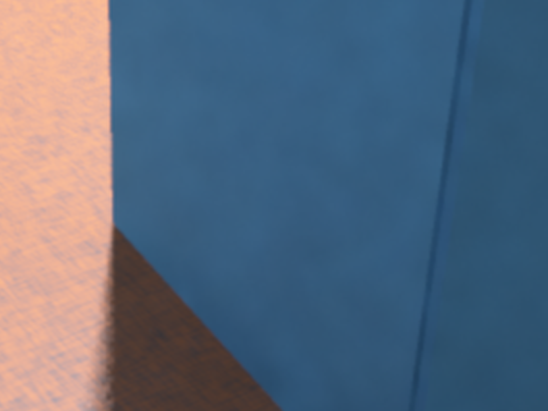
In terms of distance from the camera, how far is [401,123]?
0.487 meters

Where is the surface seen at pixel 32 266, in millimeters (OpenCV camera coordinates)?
(-153, 39, 747)

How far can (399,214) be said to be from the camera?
50.3 centimetres

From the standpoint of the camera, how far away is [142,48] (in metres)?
0.697

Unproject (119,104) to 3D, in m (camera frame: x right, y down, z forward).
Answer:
(-0.097, -0.063, 0.746)

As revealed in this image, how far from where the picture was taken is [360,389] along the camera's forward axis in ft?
1.842

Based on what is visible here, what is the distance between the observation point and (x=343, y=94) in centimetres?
52.0

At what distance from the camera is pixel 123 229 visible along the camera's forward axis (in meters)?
0.786

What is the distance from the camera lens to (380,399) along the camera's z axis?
547 millimetres

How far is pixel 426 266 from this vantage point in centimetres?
49.4

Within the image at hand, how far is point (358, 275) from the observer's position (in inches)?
21.31
